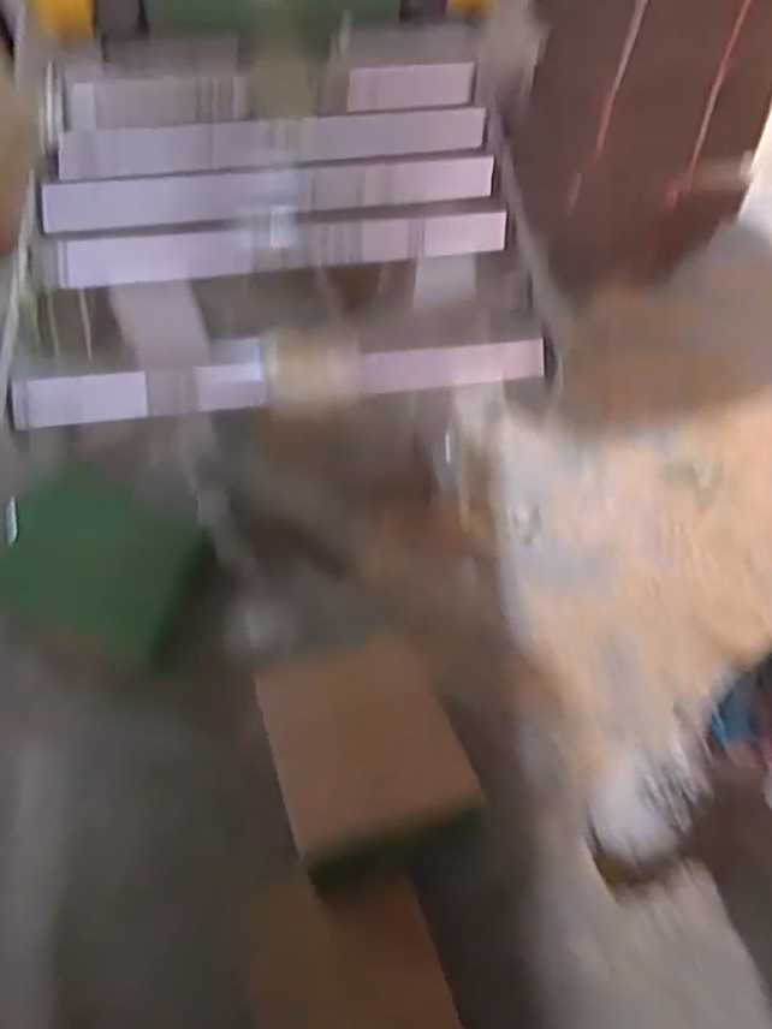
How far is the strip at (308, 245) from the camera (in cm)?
49.7
